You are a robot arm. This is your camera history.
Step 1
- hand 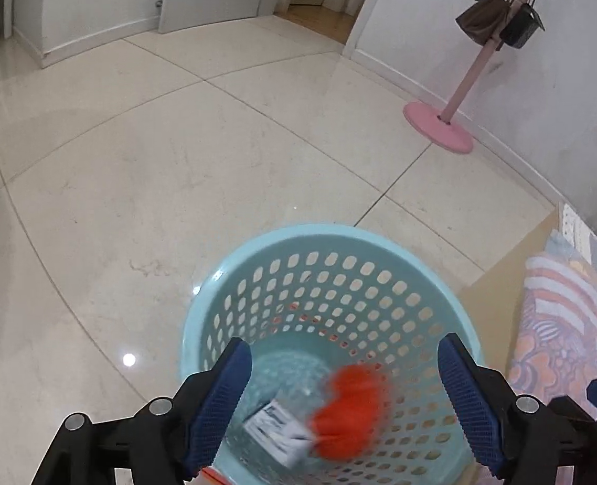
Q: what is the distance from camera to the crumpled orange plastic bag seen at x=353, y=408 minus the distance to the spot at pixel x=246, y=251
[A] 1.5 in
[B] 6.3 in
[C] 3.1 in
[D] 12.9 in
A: C
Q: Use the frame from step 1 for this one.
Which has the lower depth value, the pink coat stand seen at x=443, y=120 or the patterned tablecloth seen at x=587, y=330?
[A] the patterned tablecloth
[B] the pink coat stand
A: A
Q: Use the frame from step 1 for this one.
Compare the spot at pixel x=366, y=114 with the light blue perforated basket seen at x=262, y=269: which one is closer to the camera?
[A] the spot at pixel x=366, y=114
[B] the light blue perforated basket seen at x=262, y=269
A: B
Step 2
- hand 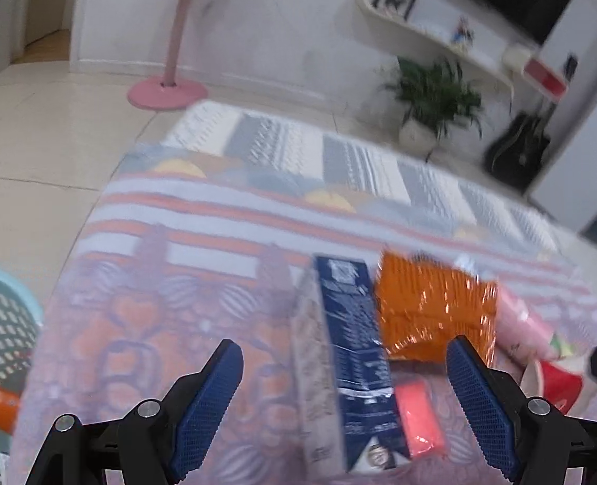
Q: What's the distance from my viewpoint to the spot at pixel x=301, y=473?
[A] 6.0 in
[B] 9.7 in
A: A
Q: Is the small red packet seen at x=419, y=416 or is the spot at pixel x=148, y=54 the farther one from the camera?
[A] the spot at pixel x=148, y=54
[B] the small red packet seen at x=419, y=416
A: A
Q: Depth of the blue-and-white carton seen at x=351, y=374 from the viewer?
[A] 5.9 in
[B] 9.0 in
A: A
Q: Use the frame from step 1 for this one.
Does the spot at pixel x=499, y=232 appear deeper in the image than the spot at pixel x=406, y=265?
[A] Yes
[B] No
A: A
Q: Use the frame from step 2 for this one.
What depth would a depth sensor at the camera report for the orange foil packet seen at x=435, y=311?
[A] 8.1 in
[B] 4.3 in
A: A
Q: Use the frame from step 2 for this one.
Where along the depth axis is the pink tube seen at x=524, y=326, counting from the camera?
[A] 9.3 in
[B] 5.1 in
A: A
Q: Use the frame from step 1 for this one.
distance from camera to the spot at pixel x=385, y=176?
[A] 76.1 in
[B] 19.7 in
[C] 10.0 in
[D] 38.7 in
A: D
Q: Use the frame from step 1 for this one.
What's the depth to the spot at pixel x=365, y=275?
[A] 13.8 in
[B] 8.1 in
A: A
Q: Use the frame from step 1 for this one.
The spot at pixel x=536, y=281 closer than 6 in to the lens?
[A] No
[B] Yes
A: A
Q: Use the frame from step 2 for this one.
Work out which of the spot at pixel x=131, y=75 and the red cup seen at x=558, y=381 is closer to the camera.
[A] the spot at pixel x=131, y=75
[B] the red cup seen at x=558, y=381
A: B
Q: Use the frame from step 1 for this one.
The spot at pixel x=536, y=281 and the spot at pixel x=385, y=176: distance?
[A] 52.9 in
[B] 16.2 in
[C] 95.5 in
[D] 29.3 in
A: D
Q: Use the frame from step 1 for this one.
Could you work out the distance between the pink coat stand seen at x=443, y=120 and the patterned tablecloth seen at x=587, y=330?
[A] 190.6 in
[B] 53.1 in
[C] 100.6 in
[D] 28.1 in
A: B
